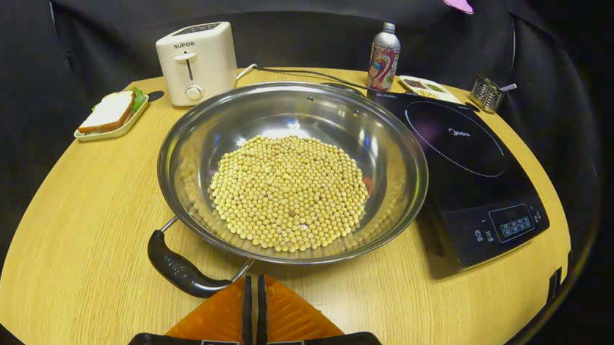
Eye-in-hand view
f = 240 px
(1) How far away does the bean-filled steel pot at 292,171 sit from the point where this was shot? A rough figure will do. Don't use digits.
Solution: twenty-six centimetres
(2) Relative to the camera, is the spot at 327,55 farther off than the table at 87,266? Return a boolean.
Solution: true
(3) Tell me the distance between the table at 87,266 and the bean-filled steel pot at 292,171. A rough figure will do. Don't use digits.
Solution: twenty-seven centimetres
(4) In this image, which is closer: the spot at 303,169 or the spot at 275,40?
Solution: the spot at 303,169
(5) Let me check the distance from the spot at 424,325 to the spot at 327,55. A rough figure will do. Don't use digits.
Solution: seventy-four centimetres
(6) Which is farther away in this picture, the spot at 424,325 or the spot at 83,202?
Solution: the spot at 83,202
